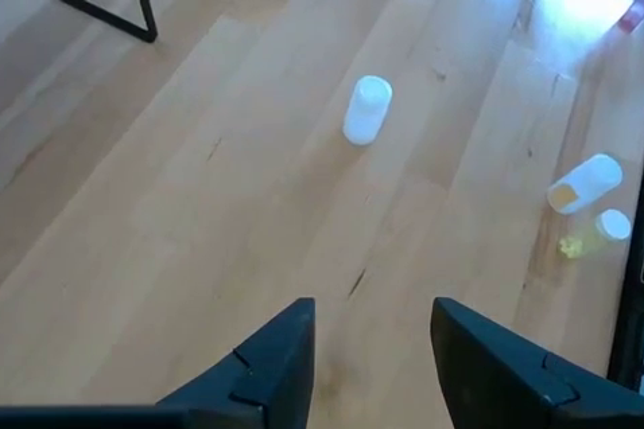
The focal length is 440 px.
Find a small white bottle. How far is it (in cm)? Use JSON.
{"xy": [373, 92], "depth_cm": 36.4}
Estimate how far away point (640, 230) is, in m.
0.44
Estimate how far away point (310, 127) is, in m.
0.42
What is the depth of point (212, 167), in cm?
38.5
